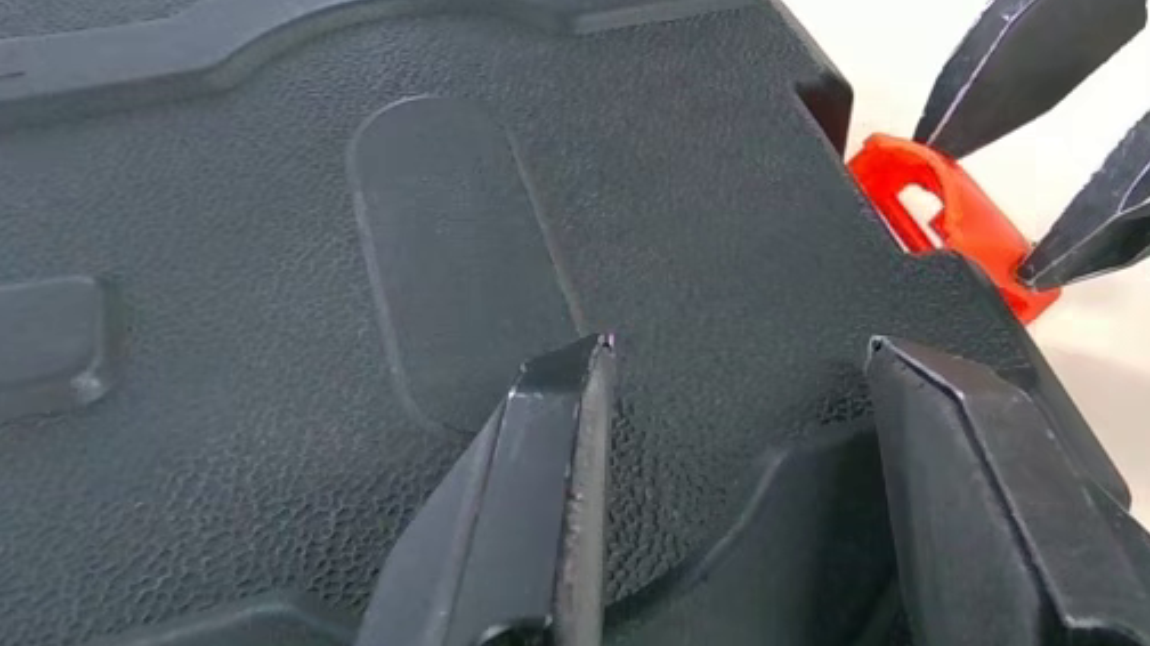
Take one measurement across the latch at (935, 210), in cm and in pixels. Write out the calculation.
True span ≈ 4.0 cm
Edge pixels: (868, 136), (1034, 319)
Span in the image = √((1034 - 868)² + (319 - 136)²) = 247 px
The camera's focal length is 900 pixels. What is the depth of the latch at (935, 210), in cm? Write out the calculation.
Distance = focal length × true span / span in the image = 900 × 4.0 / 247 = 14.6 cm
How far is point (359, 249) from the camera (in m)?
0.111
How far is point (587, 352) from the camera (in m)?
0.081
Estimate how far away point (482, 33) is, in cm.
14.0
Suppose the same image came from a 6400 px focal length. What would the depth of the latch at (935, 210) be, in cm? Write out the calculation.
Distance = focal length × true span / span in the image = 6400 × 4.0 / 247 = 103.6 cm
